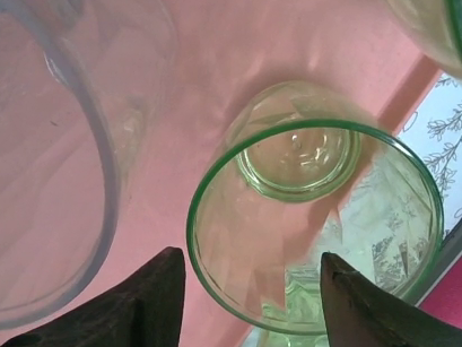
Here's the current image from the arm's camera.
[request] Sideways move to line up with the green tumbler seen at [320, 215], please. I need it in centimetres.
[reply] It's 3.7 centimetres to the right.
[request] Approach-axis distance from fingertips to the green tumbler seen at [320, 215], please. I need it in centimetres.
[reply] 6.9 centimetres along the approach axis.
